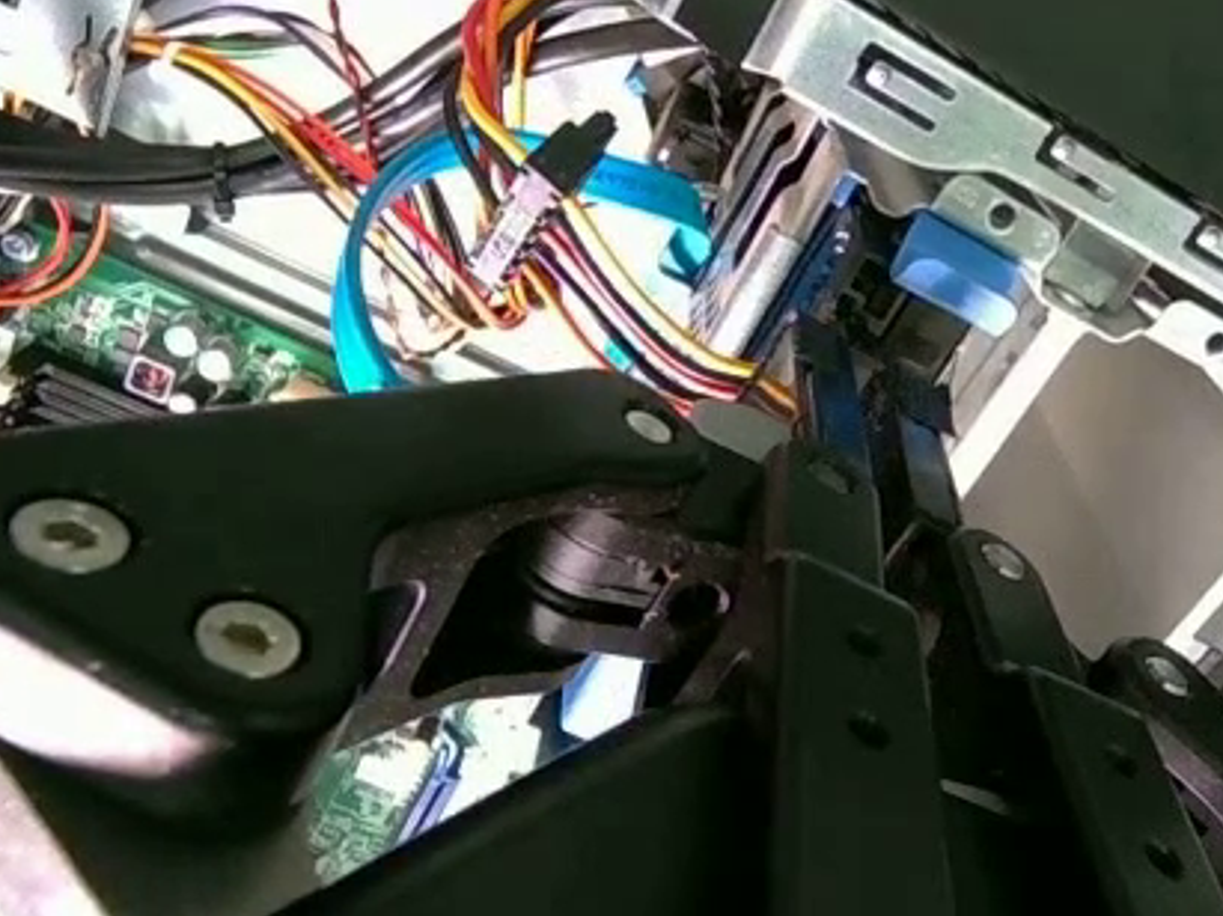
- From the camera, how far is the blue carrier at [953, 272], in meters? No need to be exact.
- approx. 0.15 m
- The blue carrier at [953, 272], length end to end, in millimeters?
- approx. 17 mm
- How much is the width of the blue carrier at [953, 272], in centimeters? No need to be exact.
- approx. 1 cm
